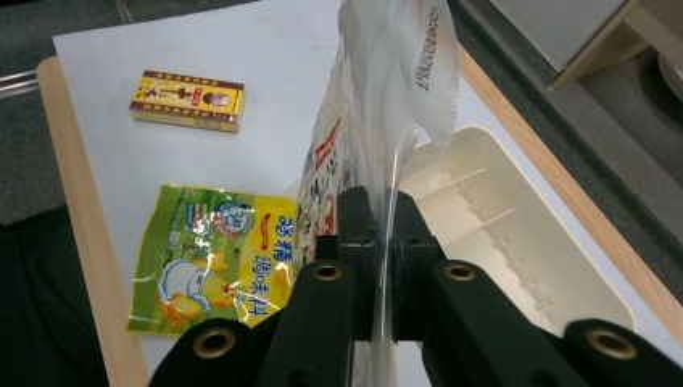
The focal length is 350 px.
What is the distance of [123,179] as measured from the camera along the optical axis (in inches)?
14.95

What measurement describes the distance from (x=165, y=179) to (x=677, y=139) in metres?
1.823

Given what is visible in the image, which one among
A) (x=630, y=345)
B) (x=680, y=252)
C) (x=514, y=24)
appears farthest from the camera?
(x=514, y=24)

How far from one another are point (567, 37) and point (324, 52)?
47.95 inches

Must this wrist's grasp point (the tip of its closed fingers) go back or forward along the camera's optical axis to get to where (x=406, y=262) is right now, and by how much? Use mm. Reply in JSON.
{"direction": "back", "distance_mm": 36}

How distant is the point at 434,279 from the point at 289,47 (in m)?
0.494

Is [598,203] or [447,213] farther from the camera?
[598,203]

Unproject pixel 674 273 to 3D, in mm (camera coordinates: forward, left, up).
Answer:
(1119, -1073, -259)

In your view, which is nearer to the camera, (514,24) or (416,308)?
(416,308)

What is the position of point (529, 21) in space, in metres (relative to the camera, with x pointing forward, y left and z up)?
(1.374, -0.747, 0.677)

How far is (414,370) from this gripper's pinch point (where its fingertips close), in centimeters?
28.2

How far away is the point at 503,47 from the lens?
4.764 ft

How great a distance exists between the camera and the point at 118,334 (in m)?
0.319

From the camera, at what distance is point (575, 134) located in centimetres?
133.1

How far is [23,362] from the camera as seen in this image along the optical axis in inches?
14.70

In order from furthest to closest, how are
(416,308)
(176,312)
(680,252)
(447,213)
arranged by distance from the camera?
(680,252) > (447,213) > (176,312) > (416,308)

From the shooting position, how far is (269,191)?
15.63 inches

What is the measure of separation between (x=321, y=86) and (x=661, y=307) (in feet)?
1.633

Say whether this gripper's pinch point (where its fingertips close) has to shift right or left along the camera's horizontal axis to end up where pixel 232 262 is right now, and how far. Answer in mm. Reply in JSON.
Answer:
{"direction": "left", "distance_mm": 114}

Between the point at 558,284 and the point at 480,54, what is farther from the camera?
the point at 480,54

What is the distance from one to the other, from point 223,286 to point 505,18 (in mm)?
1601

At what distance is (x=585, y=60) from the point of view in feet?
4.265

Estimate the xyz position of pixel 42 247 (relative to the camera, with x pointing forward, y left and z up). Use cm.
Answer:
(44.0, 37.7, -6.9)

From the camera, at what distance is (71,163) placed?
1.303 feet

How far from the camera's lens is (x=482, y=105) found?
19.53 inches

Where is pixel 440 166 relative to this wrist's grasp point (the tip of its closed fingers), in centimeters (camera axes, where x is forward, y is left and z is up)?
(29.4, -10.8, 3.7)
